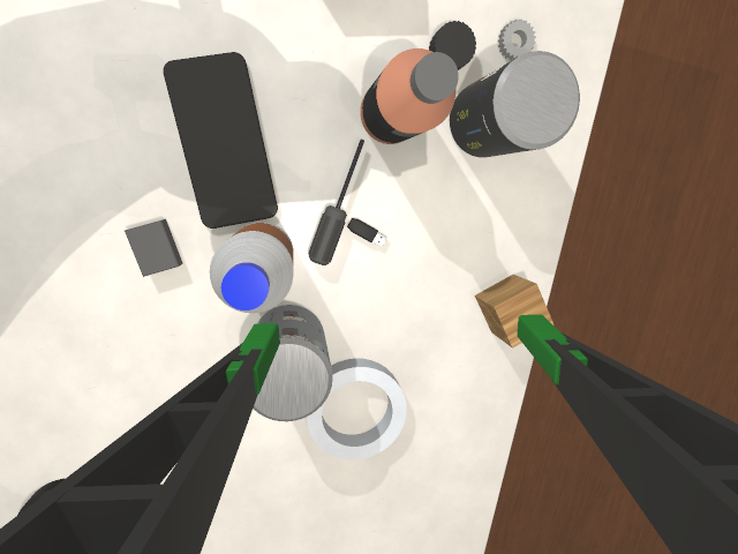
Prompt: Estimate, in the real 3D scene, the distance from the screwdriver at pixel (331, 223) to the phone at pixel (221, 139).
Response: approx. 12.7 cm

Prompt: Okay, how far behind the bottle at pixel (249, 277) does the screwdriver at pixel (331, 223) sit?
Response: approx. 14.1 cm

Prompt: What is the distance between the camera and the plug at pixel (367, 232)?
Response: approx. 44.6 cm

Prompt: Figure out the depth difference between the spot at pixel (281, 471) and the closer phone at pixel (221, 139)
Response: approx. 8.6 cm

Prompt: Has the can at pixel (295, 366) got more than 20 cm of space between it and the camera? Write 1 for yes and 0 for no.
Response: 1

Prompt: what is distance of the block at pixel (153, 247) to the camera
Response: approx. 40.8 cm

